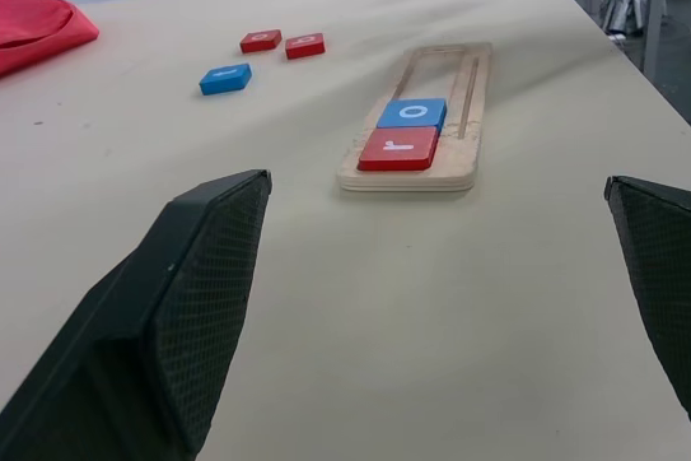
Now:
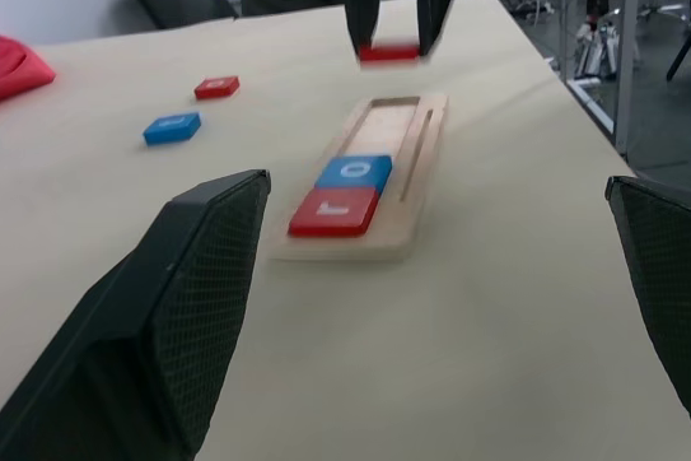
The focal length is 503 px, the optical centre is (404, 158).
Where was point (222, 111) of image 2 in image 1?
[269, 63]
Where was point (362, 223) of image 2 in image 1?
[427, 157]
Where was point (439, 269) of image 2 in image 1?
[501, 199]
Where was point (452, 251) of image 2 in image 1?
[511, 184]
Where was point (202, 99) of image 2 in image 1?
[249, 52]
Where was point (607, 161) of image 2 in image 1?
[652, 104]
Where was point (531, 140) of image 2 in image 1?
[576, 86]
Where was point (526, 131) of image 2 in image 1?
[570, 78]
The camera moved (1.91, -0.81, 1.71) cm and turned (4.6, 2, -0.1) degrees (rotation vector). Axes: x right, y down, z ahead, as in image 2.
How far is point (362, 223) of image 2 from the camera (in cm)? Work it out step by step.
In image 1: (427, 157)
Lens distortion: small
Corrected for the turn = (427, 157) rotated by (-4.6, -2, 0.1) degrees = (409, 197)
Parallax in x = 409 - 362 = 47 px
Pixels from centre = 409 - 404 = 5 px
Depth = (focal length * move right - pixels from centre * move ahead) / parallax = (503 * 1.91 - 5 * 1.71) / 47 = (960.73 - 8.55) / 47 = 952.18 / 47 = 20.3 cm
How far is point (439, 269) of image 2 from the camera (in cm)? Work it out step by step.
In image 1: (501, 199)
Lens distortion: small
Corrected for the turn = (501, 199) rotated by (-4.6, -2, 0.1) degrees = (484, 240)
Parallax in x = 484 - 439 = 45 px
Pixels from centre = 484 - 404 = 80 px
Depth = (focal length * move right - pixels from centre * move ahead) / parallax = (503 * 1.91 - 80 * 1.71) / 45 = (960.73 - 136.8) / 45 = 823.93 / 45 = 18.3 cm
